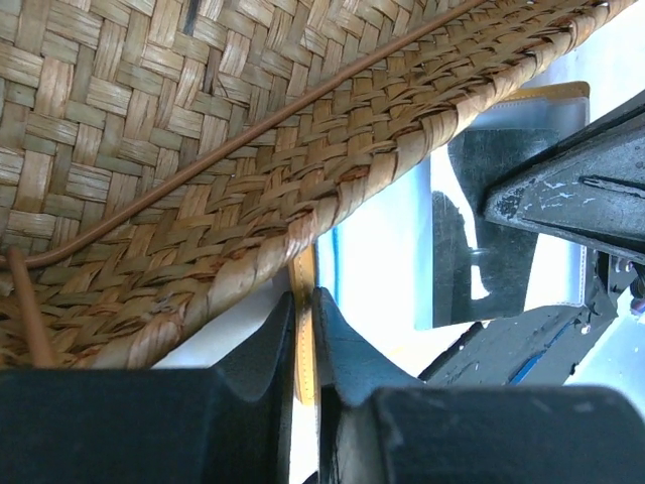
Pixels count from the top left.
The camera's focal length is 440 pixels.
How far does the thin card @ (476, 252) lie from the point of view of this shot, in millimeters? 191 mm
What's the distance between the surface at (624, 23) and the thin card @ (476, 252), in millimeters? 184 mm
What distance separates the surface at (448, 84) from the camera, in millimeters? 106 mm
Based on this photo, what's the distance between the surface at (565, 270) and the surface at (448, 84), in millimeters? 147 mm
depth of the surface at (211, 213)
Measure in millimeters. 103 mm
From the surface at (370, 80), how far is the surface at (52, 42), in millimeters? 85 mm
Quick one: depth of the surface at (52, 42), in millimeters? 91 mm
